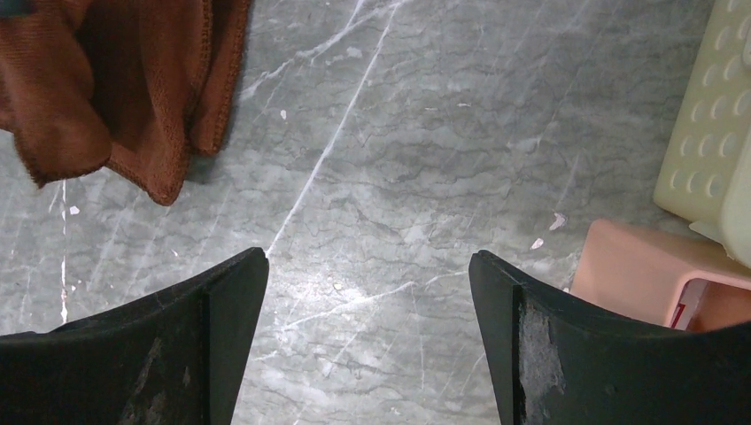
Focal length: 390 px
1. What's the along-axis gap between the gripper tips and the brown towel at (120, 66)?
~5.2 inches
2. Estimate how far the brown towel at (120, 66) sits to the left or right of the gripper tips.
left: 6.0 inches
